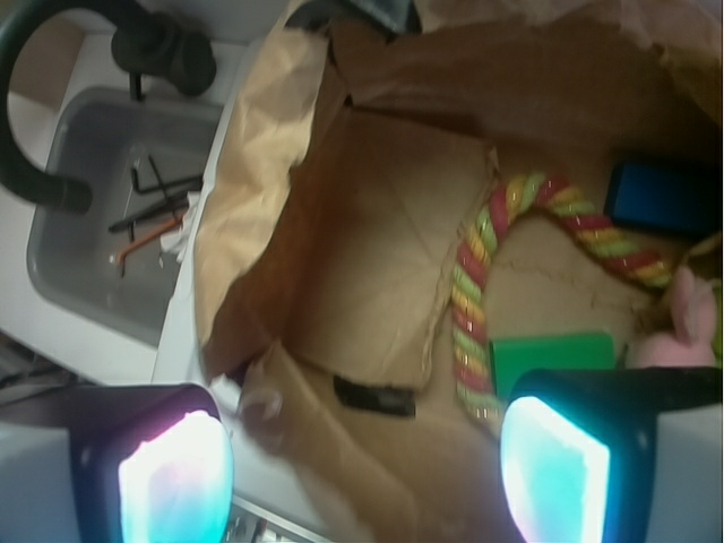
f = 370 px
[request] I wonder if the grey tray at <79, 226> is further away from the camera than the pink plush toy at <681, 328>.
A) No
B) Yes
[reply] B
